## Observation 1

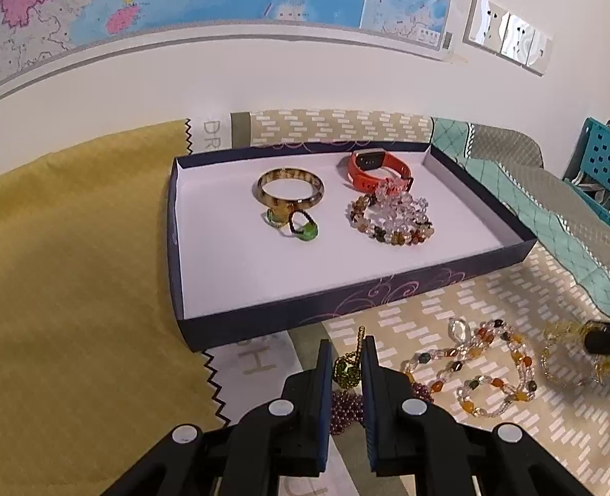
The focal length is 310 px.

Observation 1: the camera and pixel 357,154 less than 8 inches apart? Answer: Nope
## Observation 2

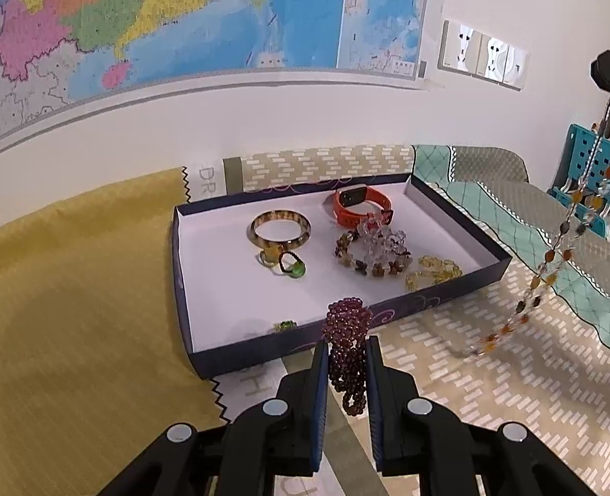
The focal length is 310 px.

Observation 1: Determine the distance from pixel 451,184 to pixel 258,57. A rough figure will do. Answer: 11 inches
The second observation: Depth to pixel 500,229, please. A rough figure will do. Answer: 13 inches
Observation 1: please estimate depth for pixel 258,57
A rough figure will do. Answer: 12 inches
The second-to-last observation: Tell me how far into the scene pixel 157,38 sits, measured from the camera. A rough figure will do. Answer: 10 inches
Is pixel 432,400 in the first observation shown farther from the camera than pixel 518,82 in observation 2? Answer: Nope
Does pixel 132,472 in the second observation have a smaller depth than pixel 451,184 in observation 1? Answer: Yep
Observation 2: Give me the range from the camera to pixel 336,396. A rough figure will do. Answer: 7 inches
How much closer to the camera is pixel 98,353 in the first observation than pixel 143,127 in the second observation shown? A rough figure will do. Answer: 7 inches
